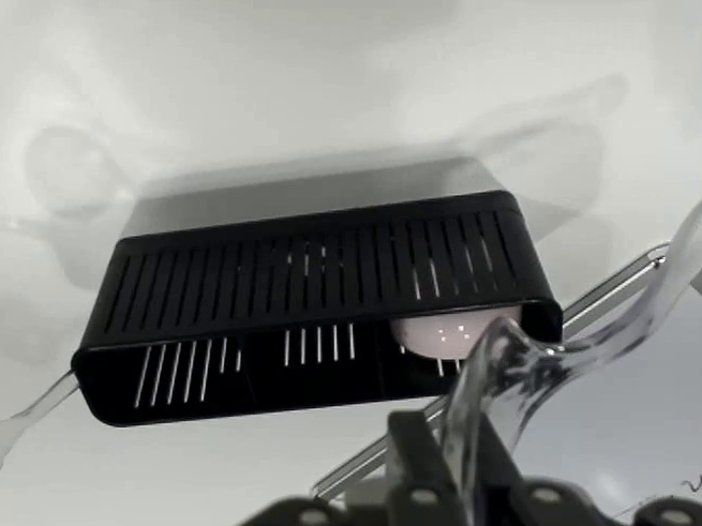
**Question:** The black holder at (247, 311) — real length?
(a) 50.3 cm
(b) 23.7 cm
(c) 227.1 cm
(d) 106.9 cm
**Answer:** (b)

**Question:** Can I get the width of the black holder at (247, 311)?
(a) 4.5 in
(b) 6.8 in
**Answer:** (a)

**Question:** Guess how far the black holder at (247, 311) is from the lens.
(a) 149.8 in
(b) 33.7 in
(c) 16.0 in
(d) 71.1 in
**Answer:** (c)

